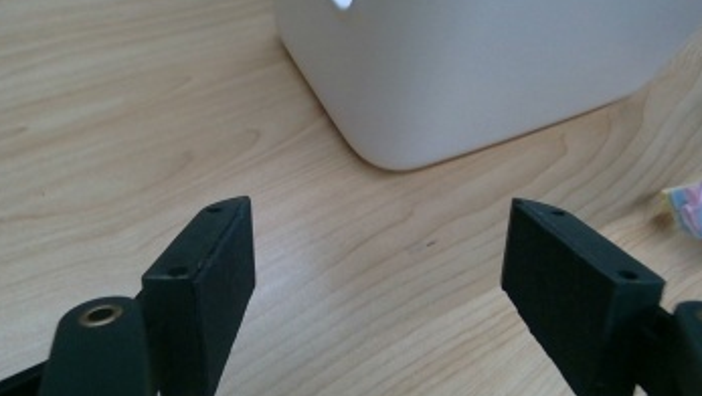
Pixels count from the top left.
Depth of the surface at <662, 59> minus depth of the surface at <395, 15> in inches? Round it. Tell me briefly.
About 5 in further away.

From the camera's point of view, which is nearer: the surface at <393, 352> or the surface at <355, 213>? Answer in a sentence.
Pretty sure it's the surface at <393, 352>.

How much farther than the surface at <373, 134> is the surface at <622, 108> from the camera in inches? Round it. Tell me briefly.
by 4 in

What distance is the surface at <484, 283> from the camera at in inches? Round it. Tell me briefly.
9 in.

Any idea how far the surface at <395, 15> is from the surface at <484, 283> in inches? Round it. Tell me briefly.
Around 6 in.

